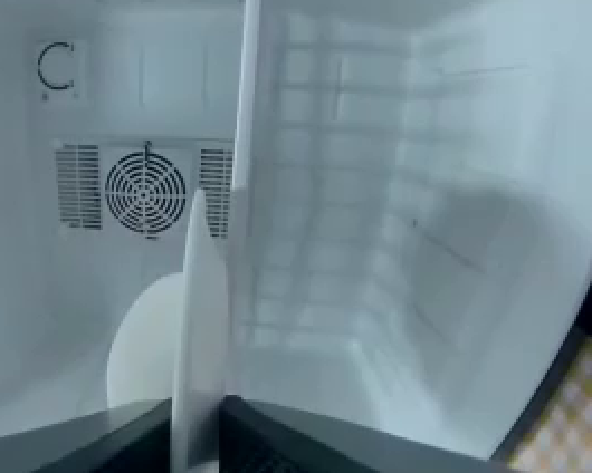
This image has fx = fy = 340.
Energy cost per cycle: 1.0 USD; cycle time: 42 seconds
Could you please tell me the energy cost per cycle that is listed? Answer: The listed energy cost per cycle is 1.0 USD.
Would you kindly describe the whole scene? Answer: The view looks into a white, box-like interior with an upright divider and slotted vents on the back wall. Dark gripper fingers at the bottom hold a thin white object, with another rounded white shape beside it. A yellow and white checked surface is partly visible at the lower right.
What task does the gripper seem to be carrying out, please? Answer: The gripper seems to be holding a thin white object, perhaps to place it inside the white compartment or take it out.
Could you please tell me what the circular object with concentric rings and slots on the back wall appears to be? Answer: It appears to be a round fan grille or vent cover.
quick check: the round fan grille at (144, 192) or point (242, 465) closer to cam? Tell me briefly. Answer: Point (242, 465) is nearer the lens.
